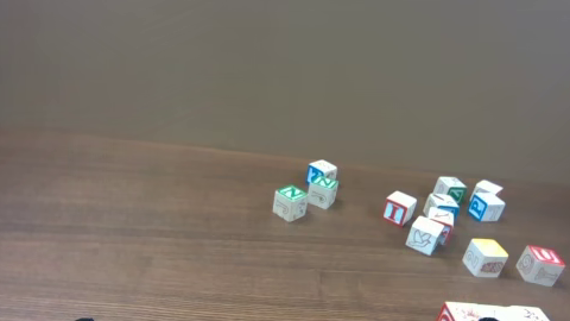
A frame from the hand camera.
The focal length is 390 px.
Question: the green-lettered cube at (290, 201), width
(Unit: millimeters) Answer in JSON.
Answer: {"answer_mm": 40}

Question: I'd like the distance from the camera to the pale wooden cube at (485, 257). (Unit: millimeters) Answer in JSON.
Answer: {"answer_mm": 403}

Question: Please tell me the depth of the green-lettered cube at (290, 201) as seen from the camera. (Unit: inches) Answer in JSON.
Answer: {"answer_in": 17.6}

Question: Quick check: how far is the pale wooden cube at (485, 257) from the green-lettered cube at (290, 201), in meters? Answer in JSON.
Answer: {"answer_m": 0.217}

